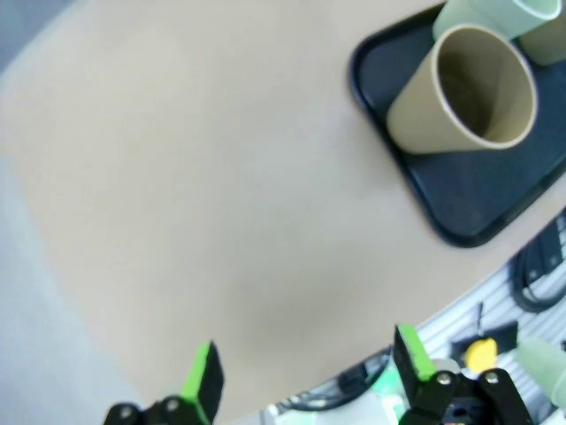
(1) Range to the spot at (64, 336)? In cm, please. Return JSON.
Solution: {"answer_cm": 43.8}
(2) Range to the spot at (214, 129)? In cm, please. Return JSON.
Solution: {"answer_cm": 32.9}
(3) Range to the spot at (157, 234)? In cm, please. Return JSON.
Solution: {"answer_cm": 34.9}
(4) Range to the spot at (440, 374)? In cm, please. Return JSON.
Solution: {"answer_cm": 8.6}
(5) Range to the spot at (97, 400)? In cm, please. Return JSON.
Solution: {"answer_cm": 47.5}
(6) Range to the spot at (542, 166)? In cm, please. Return JSON.
Solution: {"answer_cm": 30.4}
(7) what is distance of the spot at (308, 212) to the camera
In cm, please. Return JSON.
Solution: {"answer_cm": 33.4}
(8) what is distance between the spot at (157, 234) and the spot at (214, 129)
In cm, please. Return JSON.
Solution: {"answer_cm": 13.3}
